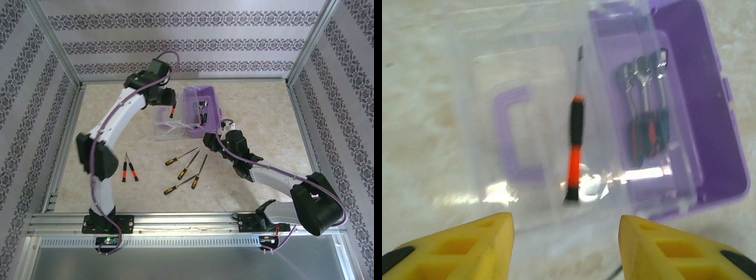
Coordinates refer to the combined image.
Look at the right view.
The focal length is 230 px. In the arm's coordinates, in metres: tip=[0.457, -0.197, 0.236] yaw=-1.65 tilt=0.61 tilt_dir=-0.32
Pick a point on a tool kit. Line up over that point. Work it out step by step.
Tool kit: at (712, 117)
Where the gripper would land: (538, 189)
Offset right in the image: about 0.224 m
Offset up in the image: about 0.097 m
Image right, in the arm's axes = (cos(yaw), sin(yaw)) = (cos(-1.65), sin(-1.65)) = (-0.079, -0.997)
Image up, in the arm's axes = (-sin(yaw), cos(yaw)) = (0.997, -0.079)
Move = offset right * image right + offset up * image up = 0.224 * (-0.079, -0.997) + 0.097 * (0.997, -0.079) = (0.079, -0.231) m
New position = tip + move = (0.457, -0.197) + (0.079, -0.231) = (0.536, -0.428) m
Distance to move = sqrt(0.079^2 + (-0.231)^2) = 0.244 m
Lined up before moving (within 0.02 m)? 0.244 >= 0.02, so no
